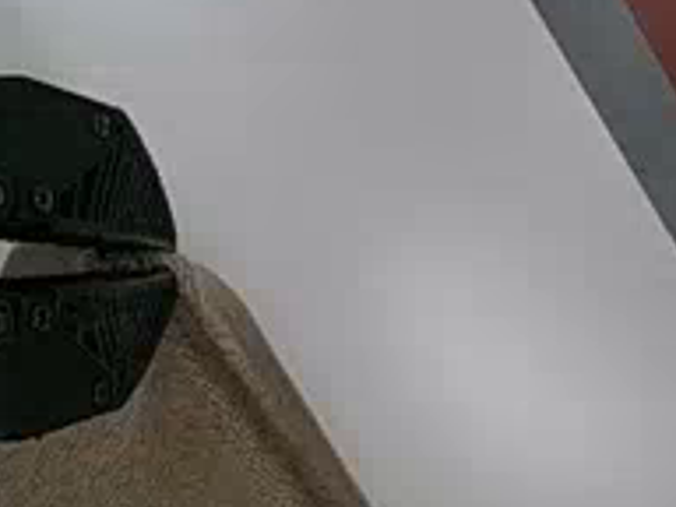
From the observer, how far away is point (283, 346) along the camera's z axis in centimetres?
31.5

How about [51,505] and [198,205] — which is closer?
[51,505]

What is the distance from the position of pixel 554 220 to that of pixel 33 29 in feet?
0.905

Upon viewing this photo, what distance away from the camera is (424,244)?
36.6 cm

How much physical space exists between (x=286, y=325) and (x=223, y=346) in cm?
3.5

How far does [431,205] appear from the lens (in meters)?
0.374

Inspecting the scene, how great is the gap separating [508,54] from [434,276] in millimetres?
144

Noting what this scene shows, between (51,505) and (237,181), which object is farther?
(237,181)

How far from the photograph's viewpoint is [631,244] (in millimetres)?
459

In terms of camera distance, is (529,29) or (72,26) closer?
(72,26)

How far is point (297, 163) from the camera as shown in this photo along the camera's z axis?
1.095 ft

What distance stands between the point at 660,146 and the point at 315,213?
197.6 cm

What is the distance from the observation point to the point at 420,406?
34.9cm

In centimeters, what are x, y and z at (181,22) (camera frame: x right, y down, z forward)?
(-6.1, -9.2, 31.5)

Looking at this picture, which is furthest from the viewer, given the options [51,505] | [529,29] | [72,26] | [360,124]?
[529,29]

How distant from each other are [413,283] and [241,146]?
0.336ft

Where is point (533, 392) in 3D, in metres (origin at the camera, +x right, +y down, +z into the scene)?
(0.103, 0.073, 0.392)

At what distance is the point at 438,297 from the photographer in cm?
36.7

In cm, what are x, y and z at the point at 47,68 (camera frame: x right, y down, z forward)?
(-10.1, -6.5, 28.1)

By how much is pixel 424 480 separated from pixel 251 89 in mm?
188

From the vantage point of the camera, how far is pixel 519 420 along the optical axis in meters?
0.384

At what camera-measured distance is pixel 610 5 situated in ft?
6.728

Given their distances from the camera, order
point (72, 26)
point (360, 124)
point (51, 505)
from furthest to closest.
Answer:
point (360, 124)
point (72, 26)
point (51, 505)
